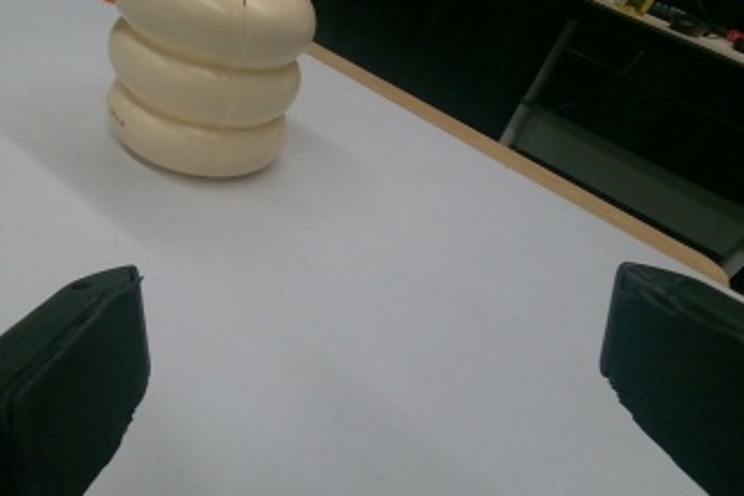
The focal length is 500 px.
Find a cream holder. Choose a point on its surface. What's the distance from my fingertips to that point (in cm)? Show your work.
Where the fingertips would meet: pixel (369, 291), depth ≈ 11.2 cm
Cream holder: pixel (209, 40), depth ≈ 23.0 cm
Ahead = object depth - fingertip depth = 23.0 - 11.2 = 11.8 cm
Right of the fingertips ≈ -6.4 cm
Down from the fingertips ≈ -10.6 cm
Straight-line distance = √(ahead² + right² + down²) = √(11.8² + (-6.4)² + (-10.6)²) = 17.1 cm
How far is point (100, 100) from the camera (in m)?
0.314
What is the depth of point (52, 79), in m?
0.316
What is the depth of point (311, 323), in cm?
22.6
